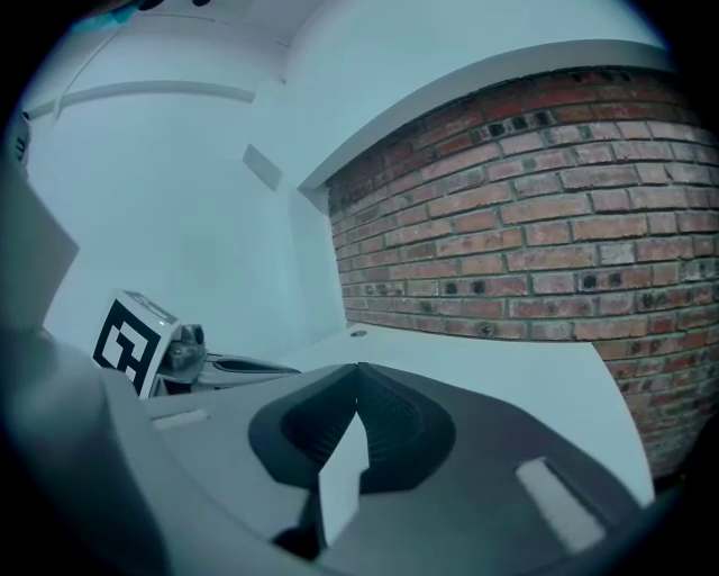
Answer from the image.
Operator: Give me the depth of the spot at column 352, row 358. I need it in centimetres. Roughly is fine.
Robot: ~47 centimetres.
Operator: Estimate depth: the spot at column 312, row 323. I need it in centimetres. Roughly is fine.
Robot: ~72 centimetres.
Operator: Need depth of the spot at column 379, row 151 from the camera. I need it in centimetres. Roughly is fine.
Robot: ~53 centimetres.
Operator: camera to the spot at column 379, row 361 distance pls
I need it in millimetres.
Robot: ~428 millimetres.
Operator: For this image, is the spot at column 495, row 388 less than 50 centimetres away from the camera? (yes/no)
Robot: Yes.
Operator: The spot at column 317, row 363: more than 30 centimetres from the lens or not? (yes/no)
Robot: Yes.
